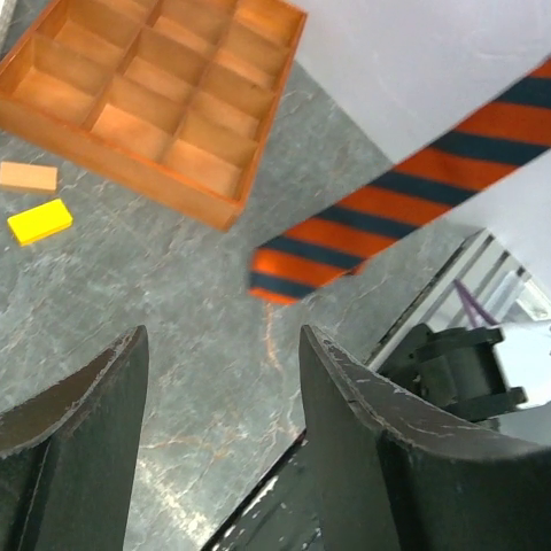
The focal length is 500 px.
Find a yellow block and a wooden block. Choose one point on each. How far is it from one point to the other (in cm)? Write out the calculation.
Yellow block: pixel (48, 218), depth: about 44.5 cm
Wooden block: pixel (31, 178), depth: about 45.5 cm
Difference in the image plane: about 4.3 cm
Depth difference = 45.5 - 44.5 = 1.0 cm
Straight-line distance = sqrt(difference in the image plane^2 + depth difference^2) = sqrt(4.3^2 + 1.0^2) = 4.4 cm
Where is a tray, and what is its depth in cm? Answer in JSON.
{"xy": [156, 106], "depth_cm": 51.7}
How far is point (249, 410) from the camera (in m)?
0.453
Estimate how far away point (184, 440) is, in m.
0.422
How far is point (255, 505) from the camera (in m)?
0.421
